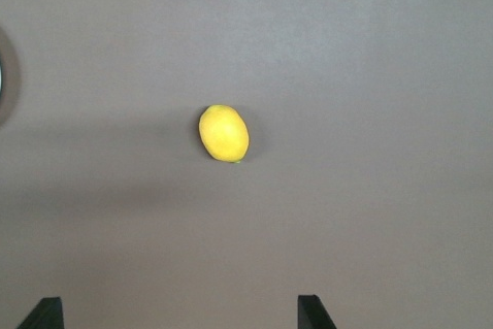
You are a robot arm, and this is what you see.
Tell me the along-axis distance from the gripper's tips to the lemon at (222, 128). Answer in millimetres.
Roughly 390 mm

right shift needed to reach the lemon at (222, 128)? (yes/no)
Yes

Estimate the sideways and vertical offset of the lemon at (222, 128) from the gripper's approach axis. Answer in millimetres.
34 mm right / 53 mm up

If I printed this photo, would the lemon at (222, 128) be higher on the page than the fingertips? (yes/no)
Yes

